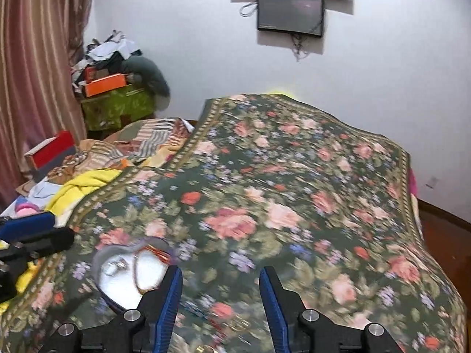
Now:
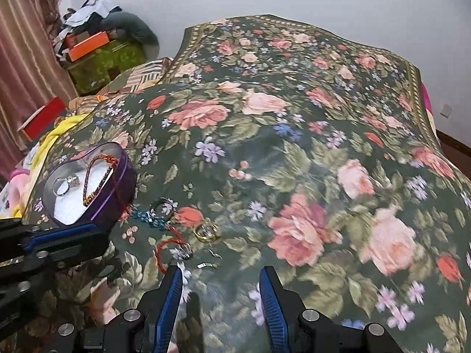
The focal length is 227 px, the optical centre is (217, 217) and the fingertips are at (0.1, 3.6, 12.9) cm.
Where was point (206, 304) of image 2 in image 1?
out of view
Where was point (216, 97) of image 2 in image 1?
[244, 205]
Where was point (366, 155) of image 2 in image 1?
[354, 269]
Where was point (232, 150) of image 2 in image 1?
[259, 263]
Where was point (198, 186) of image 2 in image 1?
[231, 288]
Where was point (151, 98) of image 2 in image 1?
[186, 191]
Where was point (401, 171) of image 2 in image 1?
[377, 281]
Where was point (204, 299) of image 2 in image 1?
out of view
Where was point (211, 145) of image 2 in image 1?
[244, 258]
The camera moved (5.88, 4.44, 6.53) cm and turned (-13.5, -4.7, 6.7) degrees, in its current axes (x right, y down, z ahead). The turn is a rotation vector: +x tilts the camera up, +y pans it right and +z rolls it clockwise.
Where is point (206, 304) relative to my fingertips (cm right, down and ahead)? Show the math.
In image 1: out of view, so can't triangulate
Estimated depth ≈ 14.2 cm
Right of the camera ≈ -0.7 cm
Down from the camera ≈ 5.8 cm
From the fingertips = (right, down, depth) − fingertips = (-0.7, 5.8, 14.2) − (0.1, 3.6, 12.9) = (-0.8, 2.2, 1.3) cm
Is that point where the fingertips would close? no
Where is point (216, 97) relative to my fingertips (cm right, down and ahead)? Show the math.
In image 1: (244, 205)
Lens distortion: too large to triangulate
Estimated depth ≈ 23.7 cm
Right of the camera ≈ -0.2 cm
Down from the camera ≈ -14.0 cm
From the fingertips = (right, down, depth) − fingertips = (-0.2, -14.0, 23.7) − (0.1, 3.6, 12.9) = (-0.3, -17.6, 10.8) cm
Is that point where the fingertips would close? no
